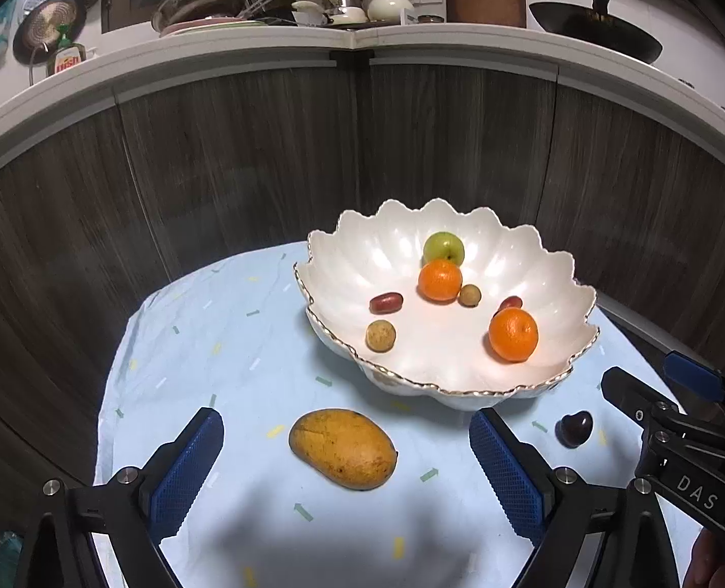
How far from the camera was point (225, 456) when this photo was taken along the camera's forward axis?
0.190 meters

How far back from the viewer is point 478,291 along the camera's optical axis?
0.305 metres

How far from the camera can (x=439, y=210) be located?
37.7cm

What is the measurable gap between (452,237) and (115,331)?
480 millimetres

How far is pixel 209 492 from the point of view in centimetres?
16.5

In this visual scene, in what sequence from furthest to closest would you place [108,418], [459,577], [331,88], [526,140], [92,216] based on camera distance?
[331,88] > [526,140] > [92,216] > [108,418] > [459,577]

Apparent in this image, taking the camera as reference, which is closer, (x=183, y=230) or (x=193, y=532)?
(x=193, y=532)

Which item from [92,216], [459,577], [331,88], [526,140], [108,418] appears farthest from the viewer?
[331,88]

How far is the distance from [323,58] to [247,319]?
48.6cm

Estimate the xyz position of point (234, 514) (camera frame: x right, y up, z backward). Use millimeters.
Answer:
(-84, -145, -156)

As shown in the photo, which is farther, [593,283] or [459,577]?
[593,283]

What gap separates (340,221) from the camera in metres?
0.340

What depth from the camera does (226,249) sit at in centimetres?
47.7

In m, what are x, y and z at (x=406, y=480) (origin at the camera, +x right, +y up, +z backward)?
(0.032, -0.125, -0.182)

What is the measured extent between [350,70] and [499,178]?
0.355 m

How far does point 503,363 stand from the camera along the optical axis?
25.1 cm

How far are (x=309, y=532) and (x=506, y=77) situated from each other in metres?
0.581

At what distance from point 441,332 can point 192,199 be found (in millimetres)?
381

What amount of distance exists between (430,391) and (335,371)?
0.330ft

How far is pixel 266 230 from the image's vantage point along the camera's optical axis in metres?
0.528

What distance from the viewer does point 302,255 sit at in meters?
0.405

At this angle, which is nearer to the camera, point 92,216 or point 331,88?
point 92,216

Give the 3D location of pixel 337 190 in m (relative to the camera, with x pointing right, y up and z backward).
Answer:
(-0.051, 0.218, -0.628)
